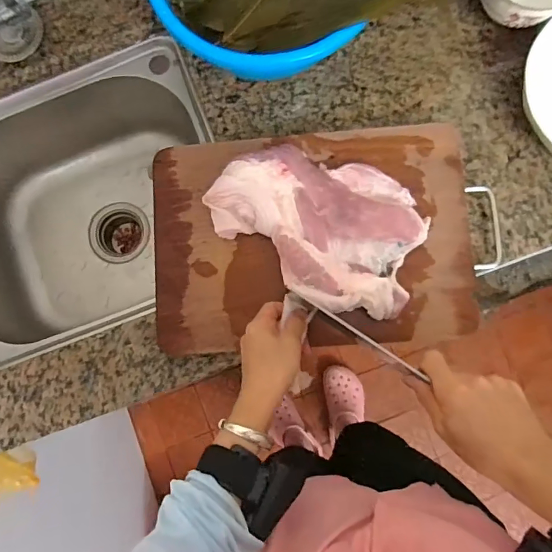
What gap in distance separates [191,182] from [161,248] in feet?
0.29

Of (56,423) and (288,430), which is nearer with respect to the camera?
(56,423)

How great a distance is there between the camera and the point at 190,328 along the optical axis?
50.7 centimetres

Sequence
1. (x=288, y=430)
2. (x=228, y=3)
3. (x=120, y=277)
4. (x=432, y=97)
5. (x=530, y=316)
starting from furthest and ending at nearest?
(x=530, y=316), (x=288, y=430), (x=120, y=277), (x=432, y=97), (x=228, y=3)

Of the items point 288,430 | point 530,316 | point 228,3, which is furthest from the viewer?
point 530,316

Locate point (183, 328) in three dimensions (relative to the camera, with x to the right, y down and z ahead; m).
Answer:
(-0.111, 0.062, 0.506)

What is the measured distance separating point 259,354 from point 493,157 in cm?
39.1

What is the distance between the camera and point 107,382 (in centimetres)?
53.1

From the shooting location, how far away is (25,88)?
1.904 feet

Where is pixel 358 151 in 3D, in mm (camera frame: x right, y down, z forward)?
(98, -151, 540)

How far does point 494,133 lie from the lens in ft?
1.87

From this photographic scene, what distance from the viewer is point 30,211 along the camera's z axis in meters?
0.70

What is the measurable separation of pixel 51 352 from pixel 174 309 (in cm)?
17.8

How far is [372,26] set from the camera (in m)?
0.59

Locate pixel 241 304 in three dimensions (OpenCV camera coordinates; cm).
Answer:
(-4.3, 3.5, 51.5)

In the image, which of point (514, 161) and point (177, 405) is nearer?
point (514, 161)

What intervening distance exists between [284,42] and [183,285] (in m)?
0.32

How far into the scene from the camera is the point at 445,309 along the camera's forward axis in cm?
51.2

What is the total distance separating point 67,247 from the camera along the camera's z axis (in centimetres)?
73.2

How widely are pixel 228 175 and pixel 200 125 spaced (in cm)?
16.1

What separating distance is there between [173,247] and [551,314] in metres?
1.25

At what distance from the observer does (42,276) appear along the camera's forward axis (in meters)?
0.72

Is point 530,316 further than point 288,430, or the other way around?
point 530,316
